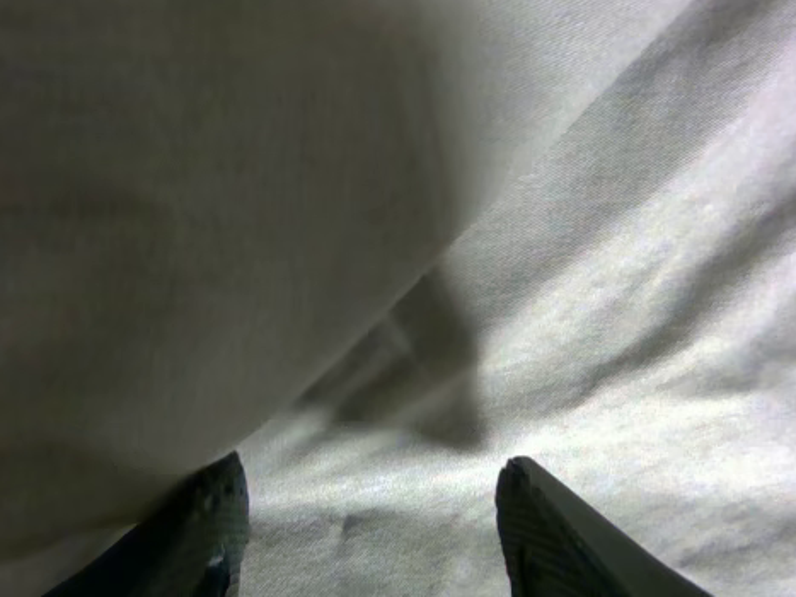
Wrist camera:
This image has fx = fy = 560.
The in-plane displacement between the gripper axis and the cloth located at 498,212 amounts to three centimetres right and four centimetres up.
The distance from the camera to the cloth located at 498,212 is eleven centimetres.
